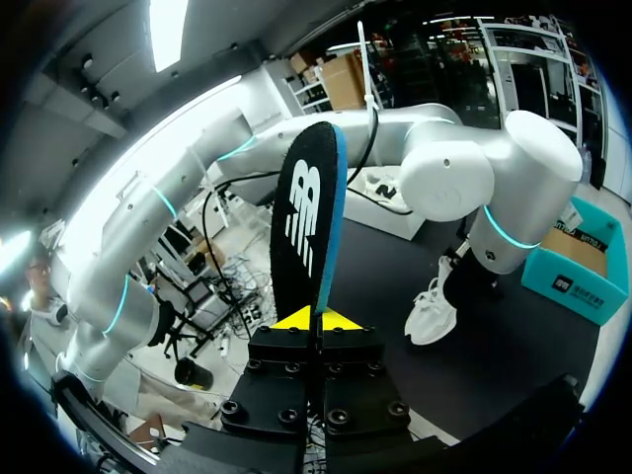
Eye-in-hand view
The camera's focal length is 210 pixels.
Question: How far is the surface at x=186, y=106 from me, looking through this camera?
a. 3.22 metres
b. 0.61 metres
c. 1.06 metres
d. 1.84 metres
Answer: a.

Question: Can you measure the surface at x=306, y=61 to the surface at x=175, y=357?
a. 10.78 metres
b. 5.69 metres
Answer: b.

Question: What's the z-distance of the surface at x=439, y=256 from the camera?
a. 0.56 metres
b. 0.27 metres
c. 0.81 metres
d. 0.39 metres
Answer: a.

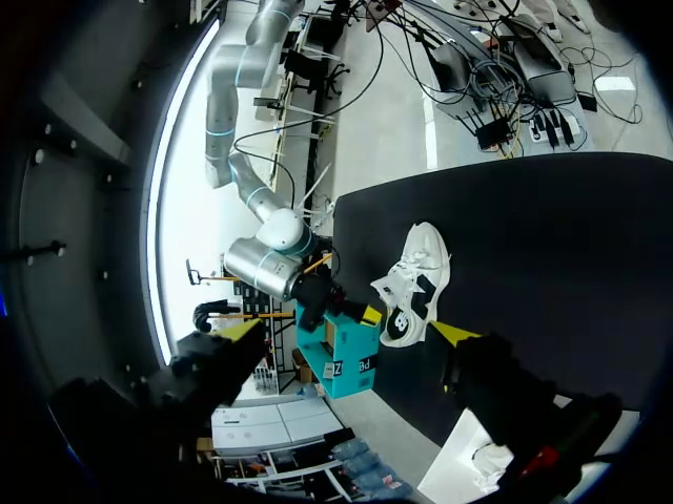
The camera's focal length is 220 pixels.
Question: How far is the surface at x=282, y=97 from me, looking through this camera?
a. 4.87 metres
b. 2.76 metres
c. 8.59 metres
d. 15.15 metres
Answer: b.

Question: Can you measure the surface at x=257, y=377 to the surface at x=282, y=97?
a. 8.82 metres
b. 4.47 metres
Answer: b.

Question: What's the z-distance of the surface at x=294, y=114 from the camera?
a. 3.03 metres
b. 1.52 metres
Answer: a.

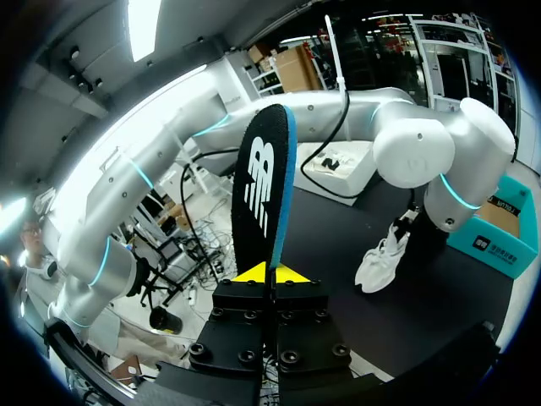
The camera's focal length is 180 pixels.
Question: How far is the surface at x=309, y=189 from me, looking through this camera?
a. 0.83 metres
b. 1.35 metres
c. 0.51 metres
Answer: a.

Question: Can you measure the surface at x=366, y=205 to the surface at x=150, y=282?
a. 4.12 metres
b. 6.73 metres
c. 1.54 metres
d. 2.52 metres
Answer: d.

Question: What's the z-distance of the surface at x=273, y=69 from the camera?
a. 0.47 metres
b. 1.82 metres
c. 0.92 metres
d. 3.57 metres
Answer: d.

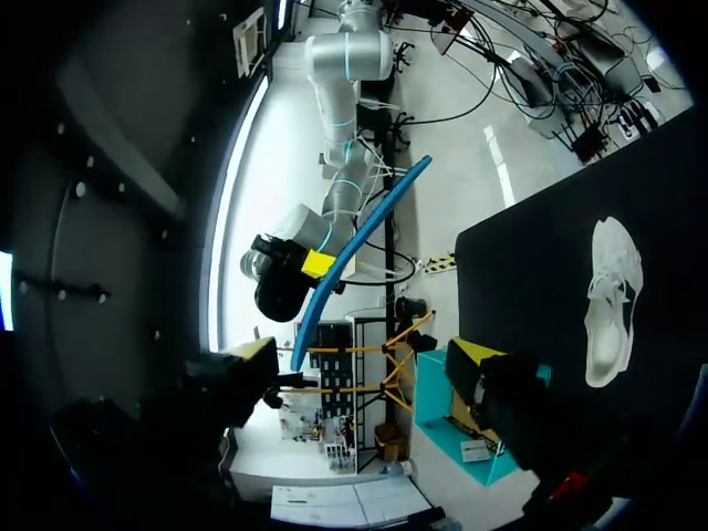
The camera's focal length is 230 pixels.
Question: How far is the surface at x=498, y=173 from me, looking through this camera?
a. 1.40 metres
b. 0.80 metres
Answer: a.

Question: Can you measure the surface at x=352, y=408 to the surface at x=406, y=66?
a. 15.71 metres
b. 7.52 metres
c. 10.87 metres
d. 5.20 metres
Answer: d.

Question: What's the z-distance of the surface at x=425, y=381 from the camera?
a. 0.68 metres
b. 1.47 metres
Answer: a.

